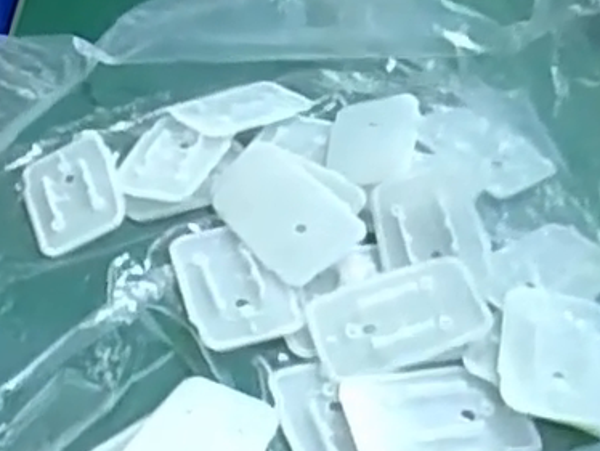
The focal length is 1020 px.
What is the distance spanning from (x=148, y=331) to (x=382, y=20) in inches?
6.35

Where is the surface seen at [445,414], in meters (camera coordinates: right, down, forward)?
(0.053, 0.069, 0.379)

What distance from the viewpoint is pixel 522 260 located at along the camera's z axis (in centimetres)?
42.5

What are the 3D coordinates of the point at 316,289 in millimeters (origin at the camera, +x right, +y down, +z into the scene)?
(7, 26, 421)

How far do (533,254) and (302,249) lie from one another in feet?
0.317

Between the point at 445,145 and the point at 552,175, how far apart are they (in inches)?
2.03

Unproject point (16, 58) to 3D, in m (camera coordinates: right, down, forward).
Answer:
(-0.127, -0.075, 0.451)

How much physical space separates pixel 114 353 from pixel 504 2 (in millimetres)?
206

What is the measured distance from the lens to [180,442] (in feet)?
1.202

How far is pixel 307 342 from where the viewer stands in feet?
1.331

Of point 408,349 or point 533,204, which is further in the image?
point 533,204

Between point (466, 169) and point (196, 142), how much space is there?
127 millimetres

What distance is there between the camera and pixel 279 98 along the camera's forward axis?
0.519m

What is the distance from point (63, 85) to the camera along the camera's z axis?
443mm

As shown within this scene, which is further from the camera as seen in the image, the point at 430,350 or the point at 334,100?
the point at 334,100

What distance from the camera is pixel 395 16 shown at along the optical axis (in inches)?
16.91

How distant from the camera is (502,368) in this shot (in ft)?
1.250

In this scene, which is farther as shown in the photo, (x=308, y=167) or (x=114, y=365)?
(x=308, y=167)

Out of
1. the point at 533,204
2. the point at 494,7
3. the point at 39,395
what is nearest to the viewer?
the point at 39,395

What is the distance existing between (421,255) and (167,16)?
0.169 m

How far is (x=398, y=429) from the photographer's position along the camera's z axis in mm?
374

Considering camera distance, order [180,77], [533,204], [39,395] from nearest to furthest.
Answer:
[39,395]
[533,204]
[180,77]

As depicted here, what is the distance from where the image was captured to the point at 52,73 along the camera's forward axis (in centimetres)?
44.2
